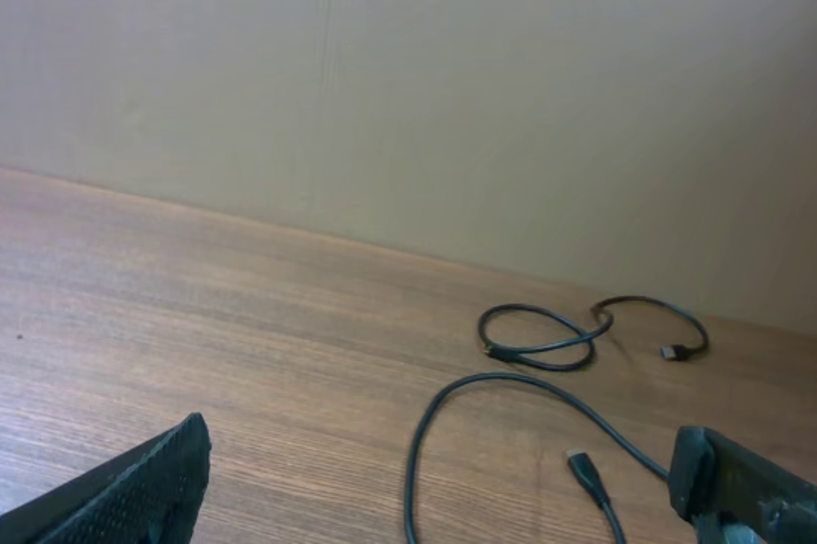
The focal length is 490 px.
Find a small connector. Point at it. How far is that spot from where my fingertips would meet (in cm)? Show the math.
Where the fingertips would meet: pixel (446, 450), depth ≈ 9.5 cm
Small connector: pixel (578, 460), depth ≈ 34.9 cm
Ahead = object depth - fingertip depth = 34.9 - 9.5 = 25.4 cm
Right of the fingertips ≈ 9.4 cm
Down from the fingertips ≈ 10.1 cm
Distance = sqrt(ahead^2 + right^2 + down^2) = sqrt(25.4^2 + 9.4^2 + 10.1^2) = 28.9 cm
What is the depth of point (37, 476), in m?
0.272
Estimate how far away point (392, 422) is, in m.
0.361
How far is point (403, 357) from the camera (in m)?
0.434
